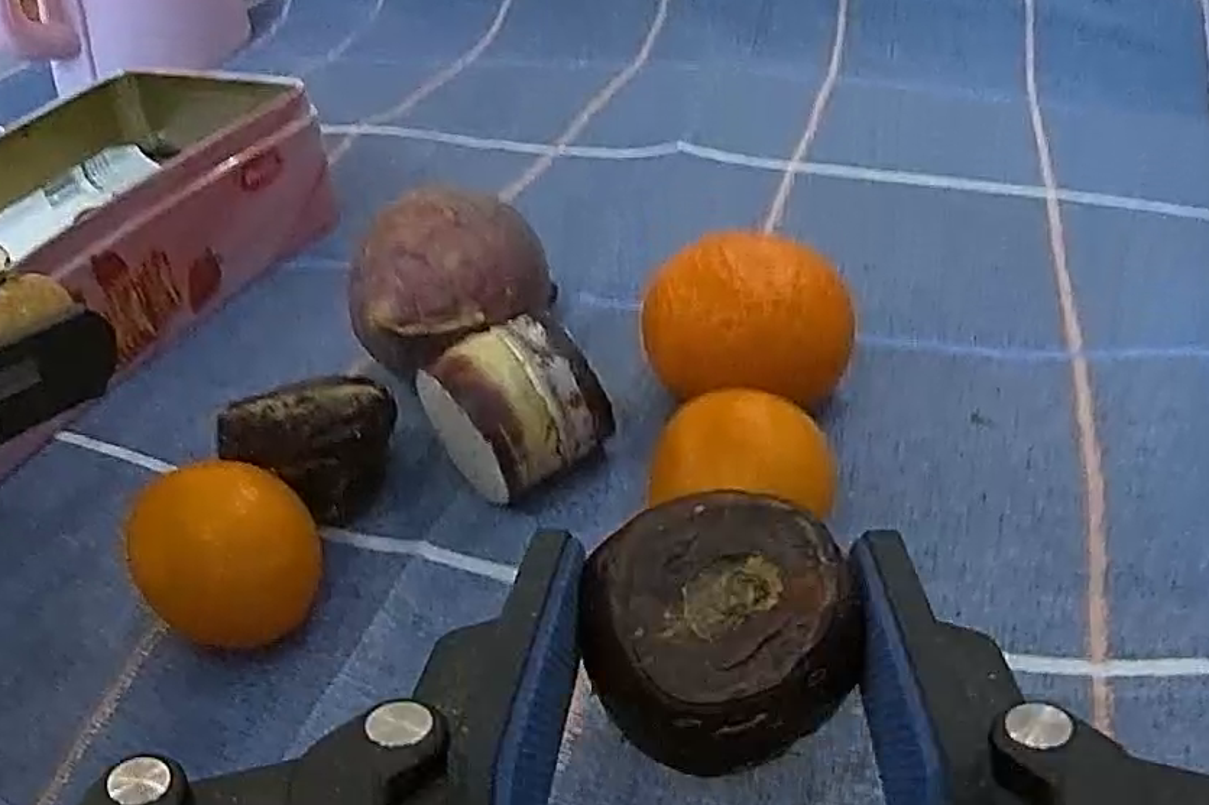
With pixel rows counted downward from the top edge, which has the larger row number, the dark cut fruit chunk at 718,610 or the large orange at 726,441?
the dark cut fruit chunk
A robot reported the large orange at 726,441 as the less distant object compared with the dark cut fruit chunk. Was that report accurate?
no
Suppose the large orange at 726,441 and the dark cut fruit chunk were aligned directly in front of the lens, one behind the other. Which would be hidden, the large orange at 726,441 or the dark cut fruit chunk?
the large orange
